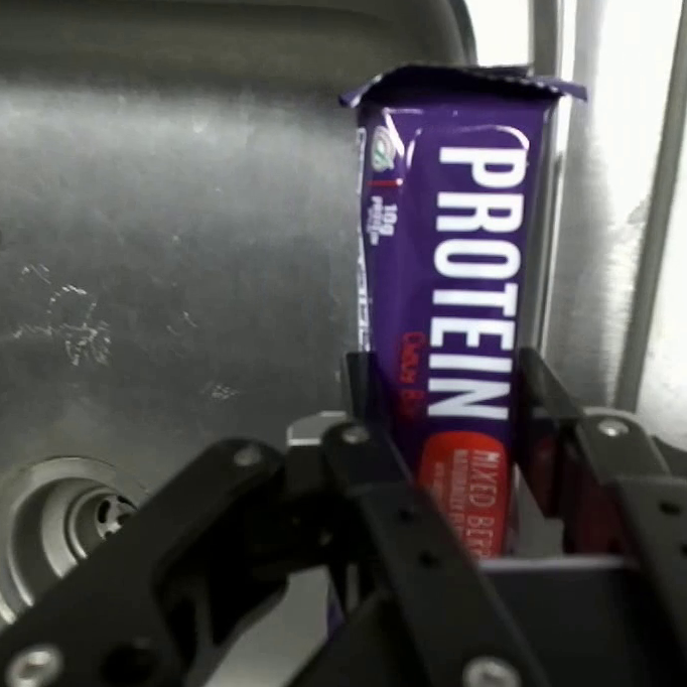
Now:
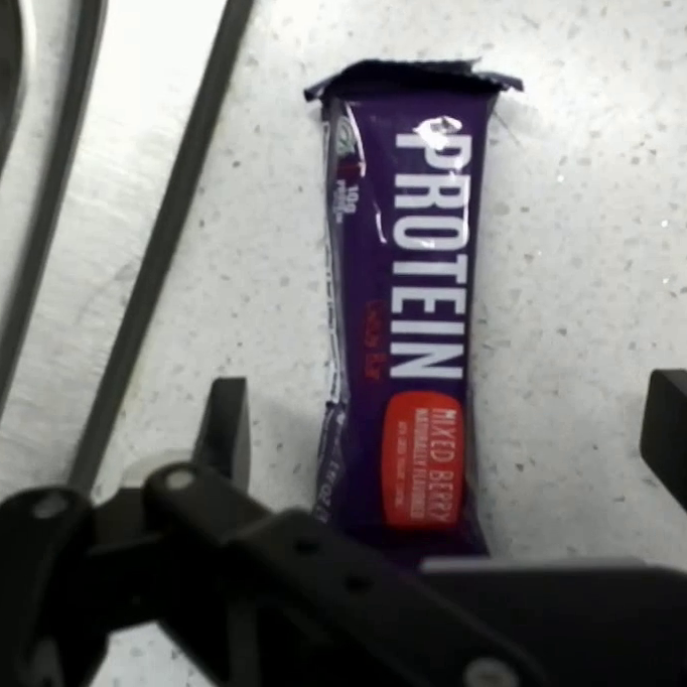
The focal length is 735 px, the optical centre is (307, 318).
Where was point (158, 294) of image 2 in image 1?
[666, 228]
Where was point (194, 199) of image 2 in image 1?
[686, 125]
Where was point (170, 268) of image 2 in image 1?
[673, 199]
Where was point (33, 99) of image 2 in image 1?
hidden
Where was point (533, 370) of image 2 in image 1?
out of view
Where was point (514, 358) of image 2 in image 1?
out of view
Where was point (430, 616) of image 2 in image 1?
on the gripper
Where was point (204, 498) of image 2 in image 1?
on the gripper
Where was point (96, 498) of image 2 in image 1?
hidden
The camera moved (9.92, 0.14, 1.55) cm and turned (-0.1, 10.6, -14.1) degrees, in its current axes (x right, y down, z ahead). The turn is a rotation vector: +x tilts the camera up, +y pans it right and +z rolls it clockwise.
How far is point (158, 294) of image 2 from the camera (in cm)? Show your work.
In image 1: (666, 228)
Lens distortion: small
With the camera's turn undone = (666, 228) rotated by (0.1, -10.6, 14.1) degrees = (521, 301)
Disparity in x = 521 - 158 = 363 px
Pixels from centre = 521 - 307 = 214 px
Depth = (focal length * move right - pixels from centre * move ahead) / disparity = (735 * 9.92 - 214 * 1.55) / 363 = (7291.2 - 331.7) / 363 = 6959.5 / 363 = 19.2 cm
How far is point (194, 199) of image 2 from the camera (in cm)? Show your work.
In image 1: (686, 125)
Lens distortion: small
With the camera's turn undone = (686, 125) rotated by (0.1, -10.6, 14.1) degrees = (560, 213)
Disparity in x = 560 - 194 = 366 px
Pixels from centre = 560 - 307 = 253 px
Depth = (focal length * move right - pixels from centre * move ahead) / disparity = (735 * 9.92 - 253 * 1.55) / 366 = (7291.2 - 392.15) / 366 = 6899.05 / 366 = 18.8 cm
